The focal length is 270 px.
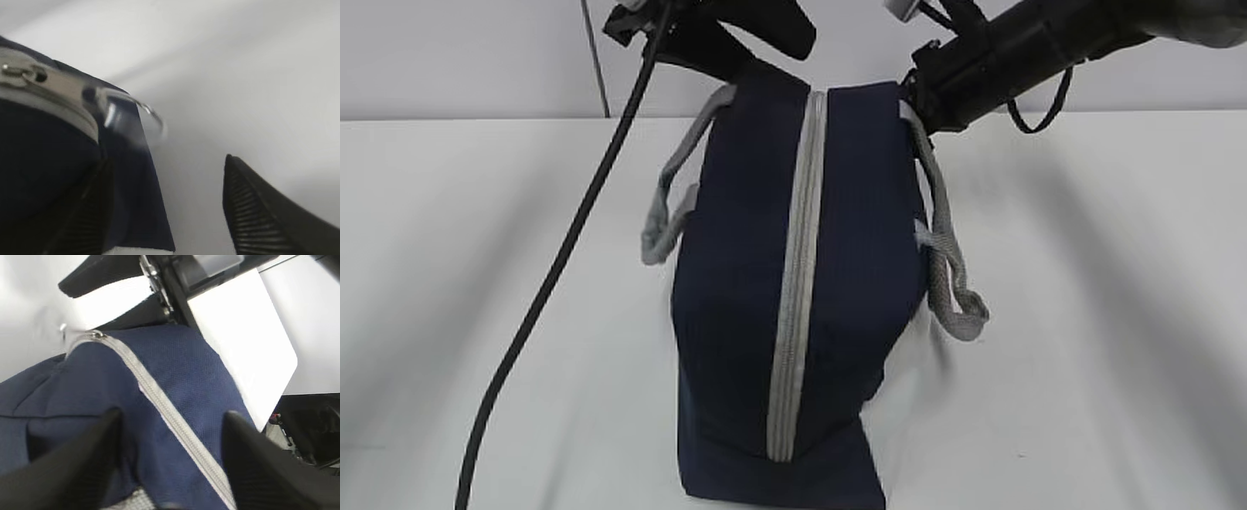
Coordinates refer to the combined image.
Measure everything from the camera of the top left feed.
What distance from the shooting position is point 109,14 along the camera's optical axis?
13.62 inches

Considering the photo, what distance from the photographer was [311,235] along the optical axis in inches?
2.61

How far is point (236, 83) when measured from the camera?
0.850 feet

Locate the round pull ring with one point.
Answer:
(150, 113)

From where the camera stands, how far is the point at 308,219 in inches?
2.96

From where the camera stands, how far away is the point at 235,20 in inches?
11.39

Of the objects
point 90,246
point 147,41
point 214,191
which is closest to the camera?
point 90,246

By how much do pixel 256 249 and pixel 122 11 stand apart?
1.069 feet

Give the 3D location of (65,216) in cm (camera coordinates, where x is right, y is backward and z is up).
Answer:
(-2.8, -7.6, -2.4)

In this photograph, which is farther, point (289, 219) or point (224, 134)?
point (224, 134)

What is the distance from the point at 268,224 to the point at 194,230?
154 millimetres

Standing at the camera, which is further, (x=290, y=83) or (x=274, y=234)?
(x=290, y=83)

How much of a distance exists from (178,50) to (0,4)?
0.318 m

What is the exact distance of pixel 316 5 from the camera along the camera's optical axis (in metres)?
0.270

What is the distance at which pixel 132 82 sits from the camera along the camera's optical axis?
0.294m

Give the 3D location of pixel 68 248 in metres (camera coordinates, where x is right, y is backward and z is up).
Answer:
(-0.026, -0.072, -0.031)

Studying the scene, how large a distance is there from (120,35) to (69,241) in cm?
29.1

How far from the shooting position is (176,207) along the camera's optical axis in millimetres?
229
